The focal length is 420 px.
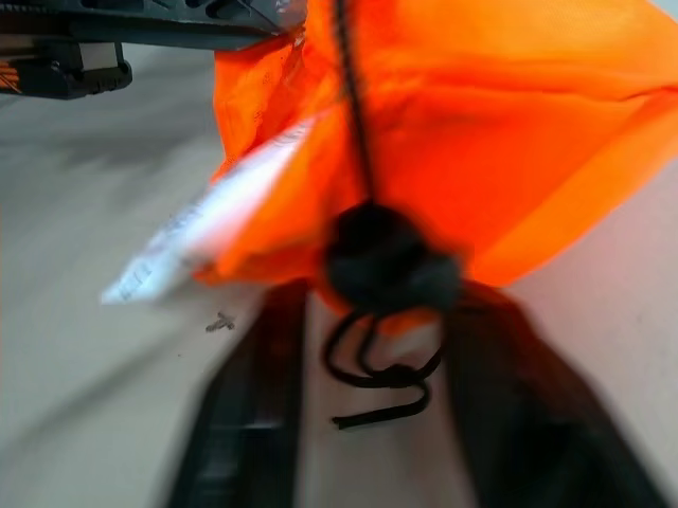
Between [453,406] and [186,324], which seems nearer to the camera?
[453,406]

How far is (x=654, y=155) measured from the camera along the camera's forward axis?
3.97 inches

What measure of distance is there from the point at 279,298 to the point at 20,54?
0.109 m

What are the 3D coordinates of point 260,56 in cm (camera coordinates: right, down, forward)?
(-2.2, -5.9, 12.4)

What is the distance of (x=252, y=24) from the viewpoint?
0.120 meters

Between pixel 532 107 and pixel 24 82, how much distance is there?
0.138 m

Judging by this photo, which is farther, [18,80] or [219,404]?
[18,80]

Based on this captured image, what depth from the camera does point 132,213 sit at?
157mm

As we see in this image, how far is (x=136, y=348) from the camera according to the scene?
0.391 ft

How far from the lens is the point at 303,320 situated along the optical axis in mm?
75

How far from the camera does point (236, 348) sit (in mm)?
71

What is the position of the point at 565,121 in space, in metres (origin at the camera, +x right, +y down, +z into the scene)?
(0.044, -0.025, 0.077)

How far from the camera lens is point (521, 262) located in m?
0.103

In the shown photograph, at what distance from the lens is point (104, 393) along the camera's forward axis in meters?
0.111

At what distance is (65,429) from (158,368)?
26mm

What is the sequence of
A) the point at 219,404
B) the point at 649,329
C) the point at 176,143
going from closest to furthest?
the point at 219,404, the point at 649,329, the point at 176,143

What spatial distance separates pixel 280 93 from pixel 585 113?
0.234 feet

